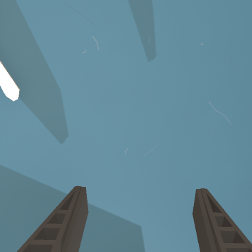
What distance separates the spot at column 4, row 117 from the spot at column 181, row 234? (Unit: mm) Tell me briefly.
121 mm
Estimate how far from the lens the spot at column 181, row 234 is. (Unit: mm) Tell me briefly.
Close to 164 mm.
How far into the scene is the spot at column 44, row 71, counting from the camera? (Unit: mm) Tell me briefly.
Somewhere near 119 mm.
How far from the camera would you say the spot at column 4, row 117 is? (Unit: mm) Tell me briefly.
Its depth is about 118 mm.
